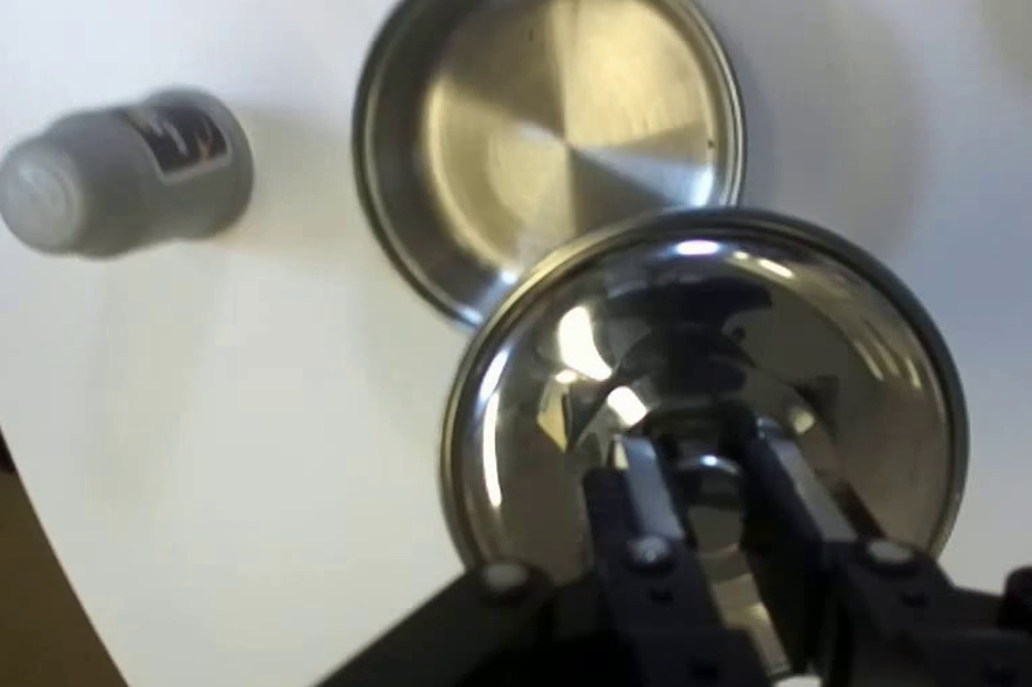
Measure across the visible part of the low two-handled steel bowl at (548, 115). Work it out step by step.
Real size ≈ 9.4 cm
Edge pixels: (354, 162), (692, 1)
Size in the image = √((692 - 354)² + (162 - 1)²) = 374 px
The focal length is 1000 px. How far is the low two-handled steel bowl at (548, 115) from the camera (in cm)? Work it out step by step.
Distance = focal length · real size / size in the image = 1000 · 9.4 / 374 = 25.1 cm
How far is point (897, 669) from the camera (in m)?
0.111
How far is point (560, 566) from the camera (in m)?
0.185
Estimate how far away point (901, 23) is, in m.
0.252
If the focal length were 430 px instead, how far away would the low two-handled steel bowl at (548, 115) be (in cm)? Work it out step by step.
Distance = focal length · real size / size in the image = 430 · 9.4 / 374 = 10.8 cm
